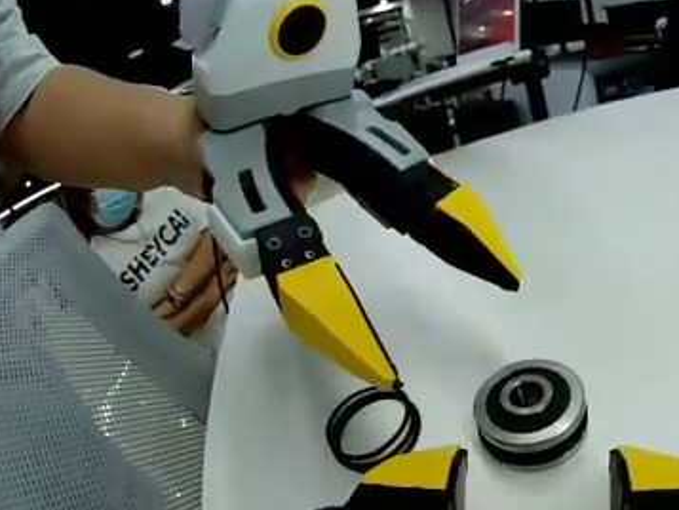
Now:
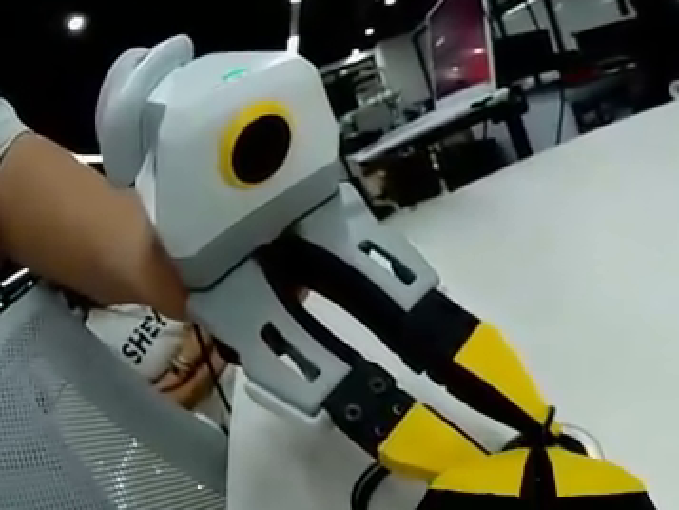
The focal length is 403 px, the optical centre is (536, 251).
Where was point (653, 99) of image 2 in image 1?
[676, 81]
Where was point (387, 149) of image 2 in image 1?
[404, 97]
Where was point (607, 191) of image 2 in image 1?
[620, 158]
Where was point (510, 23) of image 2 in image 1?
out of view
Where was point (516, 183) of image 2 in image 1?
[531, 141]
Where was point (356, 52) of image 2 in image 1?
[384, 2]
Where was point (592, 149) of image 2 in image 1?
[611, 117]
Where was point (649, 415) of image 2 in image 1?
[635, 371]
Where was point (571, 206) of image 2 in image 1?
[582, 168]
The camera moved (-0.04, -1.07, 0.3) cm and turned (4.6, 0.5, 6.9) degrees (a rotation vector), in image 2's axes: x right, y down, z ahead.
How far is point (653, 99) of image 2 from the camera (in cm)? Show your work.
Same point in image 1: (676, 81)
Lens distortion: too large to triangulate
Depth ≈ 208.0 cm
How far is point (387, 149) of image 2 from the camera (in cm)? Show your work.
Same point in image 1: (404, 97)
Lens distortion: too large to triangulate
Depth ≈ 54.9 cm
